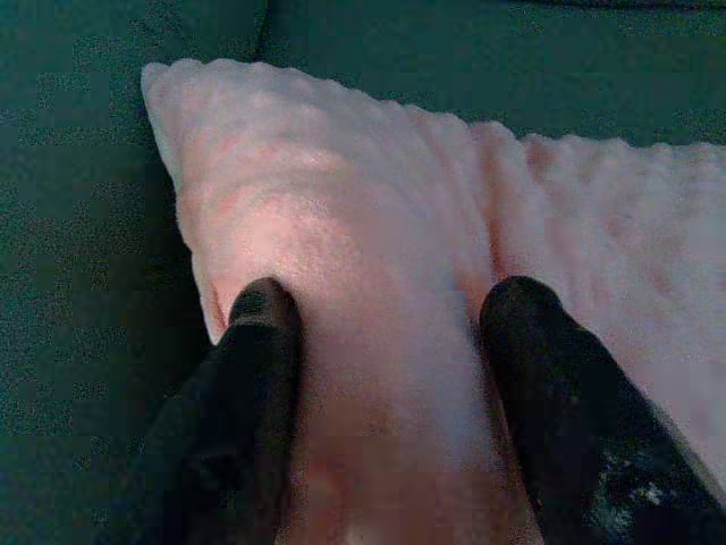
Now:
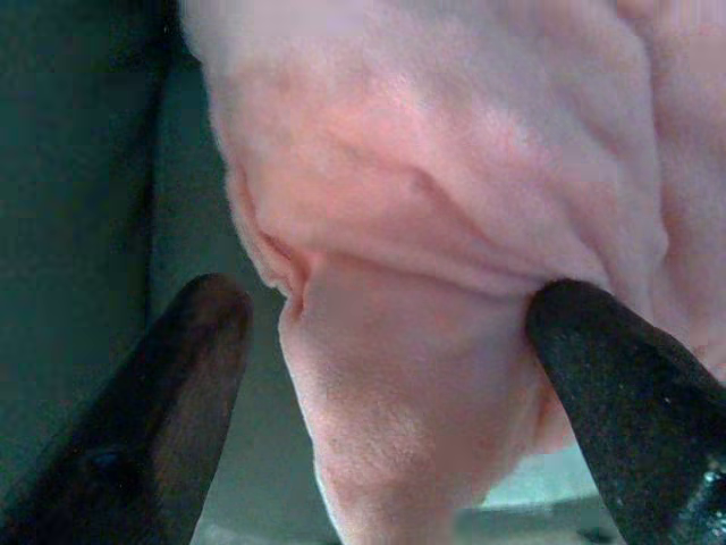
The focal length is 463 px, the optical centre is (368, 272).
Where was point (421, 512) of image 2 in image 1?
out of view
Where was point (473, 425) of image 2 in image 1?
out of view
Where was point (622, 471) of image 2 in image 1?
on the gripper
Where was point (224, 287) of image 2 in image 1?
on the gripper
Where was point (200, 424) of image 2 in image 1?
on the gripper
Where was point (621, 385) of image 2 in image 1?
on the gripper
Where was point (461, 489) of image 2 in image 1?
out of view
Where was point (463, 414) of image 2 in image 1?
out of view
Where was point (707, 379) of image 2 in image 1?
on the gripper
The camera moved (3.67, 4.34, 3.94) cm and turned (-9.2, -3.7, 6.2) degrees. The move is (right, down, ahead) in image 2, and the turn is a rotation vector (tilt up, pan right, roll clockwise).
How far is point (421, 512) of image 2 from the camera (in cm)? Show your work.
In image 1: out of view, so can't triangulate
Depth ≈ 9.2 cm
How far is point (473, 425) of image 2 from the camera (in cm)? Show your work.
In image 1: out of view, so can't triangulate
Depth ≈ 9.6 cm
